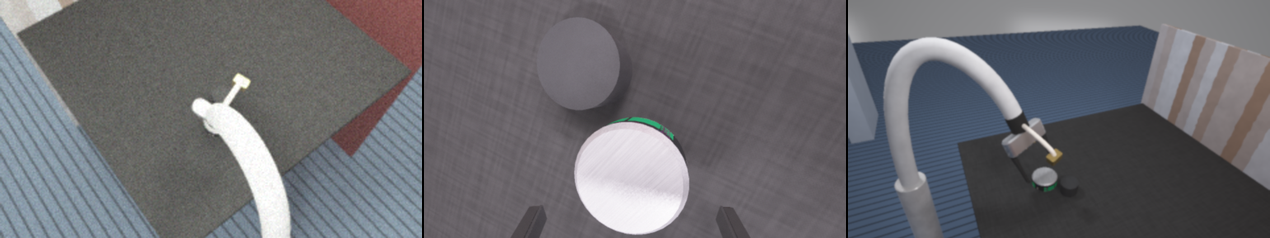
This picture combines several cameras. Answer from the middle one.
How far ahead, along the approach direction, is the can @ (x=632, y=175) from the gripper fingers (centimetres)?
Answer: 2.1 centimetres.
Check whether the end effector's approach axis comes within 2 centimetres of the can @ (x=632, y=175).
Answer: Yes.
